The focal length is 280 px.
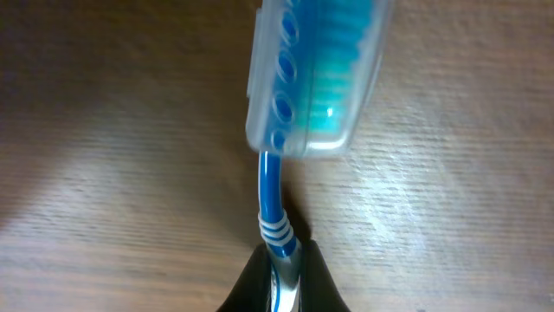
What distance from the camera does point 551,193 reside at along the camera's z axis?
0.083 metres

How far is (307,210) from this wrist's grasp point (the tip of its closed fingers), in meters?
0.021

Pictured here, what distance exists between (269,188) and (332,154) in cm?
1.9

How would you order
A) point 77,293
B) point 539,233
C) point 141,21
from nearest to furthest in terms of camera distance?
point 141,21
point 539,233
point 77,293

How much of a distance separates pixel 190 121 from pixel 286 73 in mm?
30

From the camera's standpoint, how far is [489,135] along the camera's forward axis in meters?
0.074

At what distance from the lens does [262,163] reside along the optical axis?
0.247 feet

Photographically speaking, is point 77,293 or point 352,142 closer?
point 352,142

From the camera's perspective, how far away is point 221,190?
0.087 m

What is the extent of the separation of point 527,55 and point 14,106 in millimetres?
128

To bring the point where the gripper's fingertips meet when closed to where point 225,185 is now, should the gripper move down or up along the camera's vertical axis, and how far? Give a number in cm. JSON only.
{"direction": "up", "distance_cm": 2.5}

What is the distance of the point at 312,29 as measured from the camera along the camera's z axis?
0.186ft

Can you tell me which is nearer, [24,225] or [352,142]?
[352,142]

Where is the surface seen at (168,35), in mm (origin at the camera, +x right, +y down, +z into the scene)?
(-24, -27, 63)

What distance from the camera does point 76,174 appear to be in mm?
86

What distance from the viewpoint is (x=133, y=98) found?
0.072 metres

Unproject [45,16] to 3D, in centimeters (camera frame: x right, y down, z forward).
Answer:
(-5.1, -3.1, 6.2)

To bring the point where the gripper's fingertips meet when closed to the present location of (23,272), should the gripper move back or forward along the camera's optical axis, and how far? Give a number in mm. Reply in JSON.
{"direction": "forward", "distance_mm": 18}

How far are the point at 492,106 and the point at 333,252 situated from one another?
0.065 meters

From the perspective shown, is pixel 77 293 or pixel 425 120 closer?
pixel 425 120

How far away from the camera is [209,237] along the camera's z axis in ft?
0.321

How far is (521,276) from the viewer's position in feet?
0.338

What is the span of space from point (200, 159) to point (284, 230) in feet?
0.104

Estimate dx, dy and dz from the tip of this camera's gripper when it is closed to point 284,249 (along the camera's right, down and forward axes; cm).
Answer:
(0.3, -0.7, -1.2)

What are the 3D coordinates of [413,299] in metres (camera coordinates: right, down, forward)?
(0.056, 0.058, 0.113)

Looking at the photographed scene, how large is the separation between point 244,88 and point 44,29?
47mm

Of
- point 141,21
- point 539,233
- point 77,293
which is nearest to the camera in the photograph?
point 141,21
